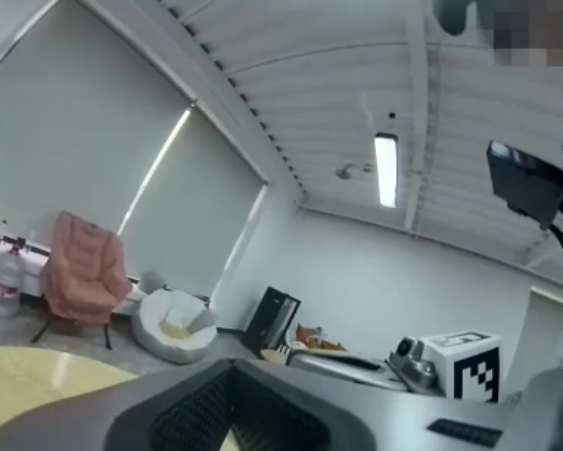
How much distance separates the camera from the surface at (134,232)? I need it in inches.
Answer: 74.5 in
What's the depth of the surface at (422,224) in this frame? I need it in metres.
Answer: 3.324 m
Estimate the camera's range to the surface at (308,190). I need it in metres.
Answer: 3.980 m
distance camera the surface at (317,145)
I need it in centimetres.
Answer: 285.7 cm
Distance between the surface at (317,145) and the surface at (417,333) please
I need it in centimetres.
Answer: 293.7 cm
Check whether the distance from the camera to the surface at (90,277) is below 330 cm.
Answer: yes
